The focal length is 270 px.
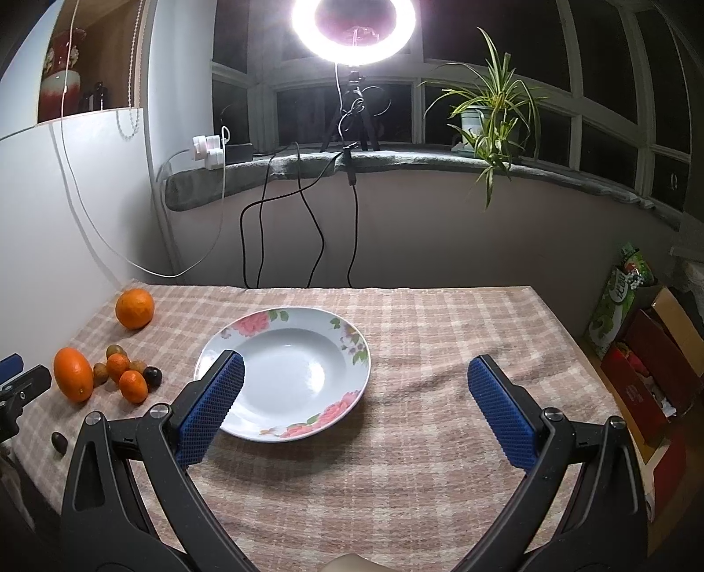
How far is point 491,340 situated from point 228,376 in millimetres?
304

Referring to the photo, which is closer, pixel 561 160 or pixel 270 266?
pixel 270 266

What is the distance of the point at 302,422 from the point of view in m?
0.20

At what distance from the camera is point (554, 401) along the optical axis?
20.2cm

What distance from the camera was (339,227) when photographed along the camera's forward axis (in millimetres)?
516

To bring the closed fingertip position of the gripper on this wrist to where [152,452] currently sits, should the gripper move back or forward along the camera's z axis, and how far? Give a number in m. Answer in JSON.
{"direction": "back", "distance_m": 0.086}

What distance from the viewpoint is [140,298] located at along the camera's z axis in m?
0.32

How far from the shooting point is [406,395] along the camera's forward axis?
0.793ft

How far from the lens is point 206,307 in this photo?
1.241 ft

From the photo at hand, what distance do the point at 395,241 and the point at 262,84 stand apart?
3.516 feet

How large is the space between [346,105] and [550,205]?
0.47 meters

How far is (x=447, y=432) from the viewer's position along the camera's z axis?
0.650ft

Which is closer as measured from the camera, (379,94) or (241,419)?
(241,419)

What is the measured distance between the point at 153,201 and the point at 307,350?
0.57 m

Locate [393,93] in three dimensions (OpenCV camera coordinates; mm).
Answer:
(177, -827, 1004)

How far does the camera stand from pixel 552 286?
0.53 meters

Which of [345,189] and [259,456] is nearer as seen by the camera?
[259,456]

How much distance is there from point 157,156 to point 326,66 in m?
0.86

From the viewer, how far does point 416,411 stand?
0.23m

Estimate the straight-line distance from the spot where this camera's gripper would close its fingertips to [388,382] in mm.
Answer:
150

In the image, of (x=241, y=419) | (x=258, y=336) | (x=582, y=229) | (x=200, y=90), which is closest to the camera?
(x=241, y=419)

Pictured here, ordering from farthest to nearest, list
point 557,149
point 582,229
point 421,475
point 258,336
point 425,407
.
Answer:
1. point 557,149
2. point 582,229
3. point 258,336
4. point 425,407
5. point 421,475

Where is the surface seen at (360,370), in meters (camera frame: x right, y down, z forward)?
(0.006, 0.085, 0.240)

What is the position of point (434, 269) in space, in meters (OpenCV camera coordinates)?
(0.164, -0.018, 0.537)

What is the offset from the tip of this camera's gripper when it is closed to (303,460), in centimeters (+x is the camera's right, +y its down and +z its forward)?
(-4.2, 11.1, 5.2)

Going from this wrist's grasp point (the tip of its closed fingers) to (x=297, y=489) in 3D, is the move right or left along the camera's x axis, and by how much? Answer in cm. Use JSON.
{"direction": "left", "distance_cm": 4.4}

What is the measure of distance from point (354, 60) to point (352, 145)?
0.742 ft
